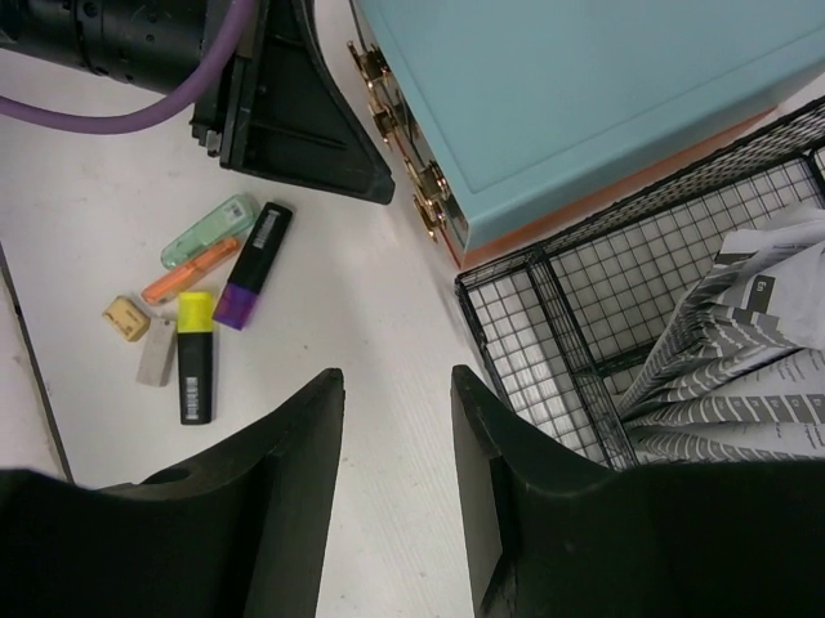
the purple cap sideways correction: left: 13.3 cm
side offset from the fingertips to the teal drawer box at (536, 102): right: 7.0 cm
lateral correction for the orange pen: left
